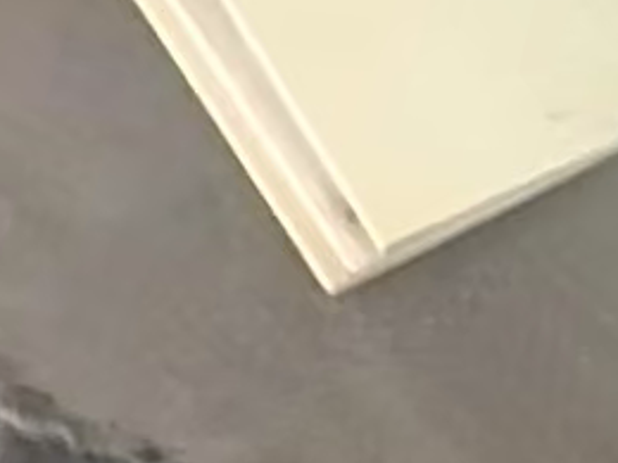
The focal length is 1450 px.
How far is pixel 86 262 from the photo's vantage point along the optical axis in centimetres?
57.1

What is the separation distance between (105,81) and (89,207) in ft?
0.20

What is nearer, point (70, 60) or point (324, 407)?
point (324, 407)

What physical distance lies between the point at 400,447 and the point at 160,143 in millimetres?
163

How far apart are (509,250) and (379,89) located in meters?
0.09

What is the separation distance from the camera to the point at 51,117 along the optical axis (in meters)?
0.61

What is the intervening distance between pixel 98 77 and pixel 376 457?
20.9 centimetres

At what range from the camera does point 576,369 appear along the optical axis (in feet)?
1.71

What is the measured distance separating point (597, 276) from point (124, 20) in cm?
24.1

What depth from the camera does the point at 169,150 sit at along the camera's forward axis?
0.59 m

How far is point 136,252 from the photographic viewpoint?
1.867 ft

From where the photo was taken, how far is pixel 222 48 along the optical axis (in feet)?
2.04

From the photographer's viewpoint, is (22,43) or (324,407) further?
(22,43)

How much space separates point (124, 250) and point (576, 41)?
0.659ft

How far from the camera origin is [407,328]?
0.54m

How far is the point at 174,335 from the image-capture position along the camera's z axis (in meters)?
0.55

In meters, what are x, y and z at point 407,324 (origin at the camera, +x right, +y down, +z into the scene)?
(0.036, 0.034, 0.537)

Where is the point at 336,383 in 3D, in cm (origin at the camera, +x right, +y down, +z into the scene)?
(1.0, 5.5, 53.1)

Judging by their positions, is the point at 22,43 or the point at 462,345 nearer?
the point at 462,345

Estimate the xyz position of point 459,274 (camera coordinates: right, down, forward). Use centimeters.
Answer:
(5.7, 1.6, 55.0)

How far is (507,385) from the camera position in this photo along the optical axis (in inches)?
20.50
